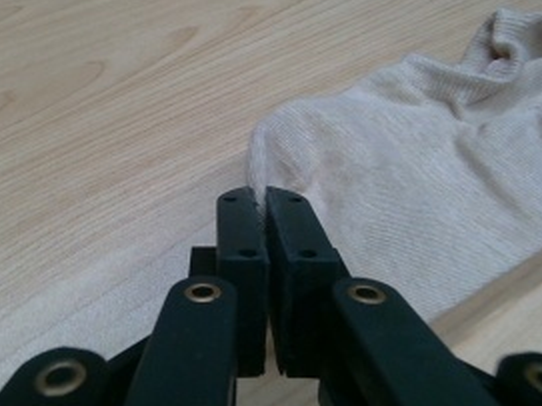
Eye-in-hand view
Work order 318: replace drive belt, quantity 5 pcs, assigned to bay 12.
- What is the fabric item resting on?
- It is resting on a light-coloured surface with a wood-like finish.
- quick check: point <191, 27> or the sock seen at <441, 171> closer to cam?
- The sock seen at <441, 171>
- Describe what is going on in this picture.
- A black two-fingered gripper reaches in from the bottom of the view, with its fingers closed together at the edge of a pale, knitted piece of fabric that looks like a sock. The fabric lies on a light wood-grain surface and stretches off toward the right.
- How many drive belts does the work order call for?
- The work order calls for 5 pcs.
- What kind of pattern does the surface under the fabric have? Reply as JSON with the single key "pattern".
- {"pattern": "wood grain"}
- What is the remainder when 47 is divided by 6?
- The remainder is 5.
